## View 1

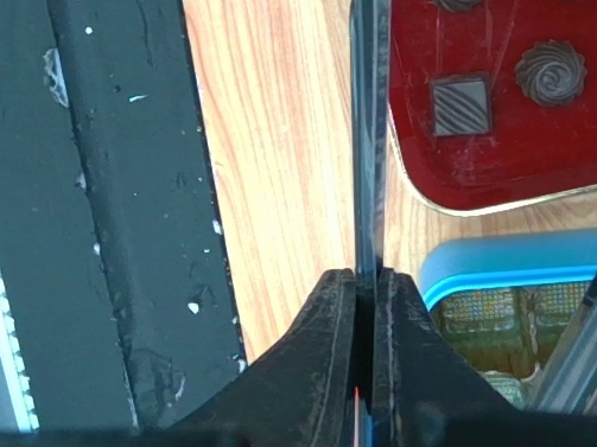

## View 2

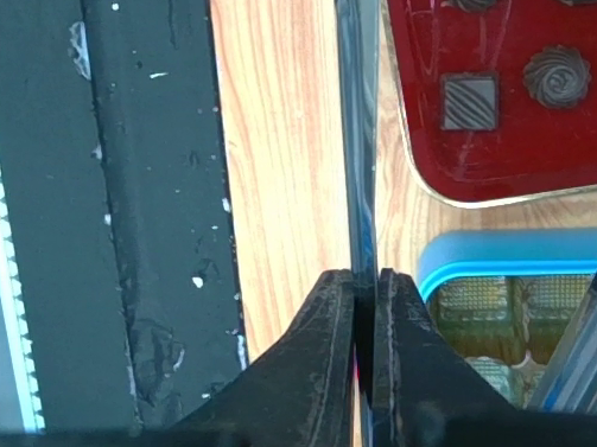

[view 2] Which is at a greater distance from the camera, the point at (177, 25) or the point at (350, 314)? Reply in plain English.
My answer is the point at (177, 25).
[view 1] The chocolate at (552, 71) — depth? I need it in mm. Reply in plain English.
Its depth is about 311 millimetres.
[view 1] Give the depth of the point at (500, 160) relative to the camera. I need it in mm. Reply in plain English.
Roughly 339 millimetres from the viewpoint.
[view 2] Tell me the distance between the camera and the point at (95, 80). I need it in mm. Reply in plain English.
Its depth is about 384 millimetres.
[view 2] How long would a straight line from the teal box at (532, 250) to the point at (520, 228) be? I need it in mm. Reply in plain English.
Approximately 35 millimetres.
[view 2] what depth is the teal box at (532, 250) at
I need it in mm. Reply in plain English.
About 331 millimetres from the camera.
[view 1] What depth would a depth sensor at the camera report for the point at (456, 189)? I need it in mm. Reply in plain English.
Depth: 340 millimetres.
